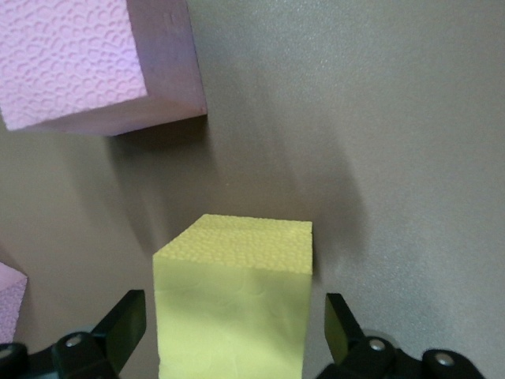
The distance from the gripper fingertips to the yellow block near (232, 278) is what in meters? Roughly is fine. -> 0.06
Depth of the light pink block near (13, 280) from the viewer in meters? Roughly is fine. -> 0.20
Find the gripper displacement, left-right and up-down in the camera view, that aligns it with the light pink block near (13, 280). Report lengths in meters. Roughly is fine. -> 0.15 left, then 0.00 up
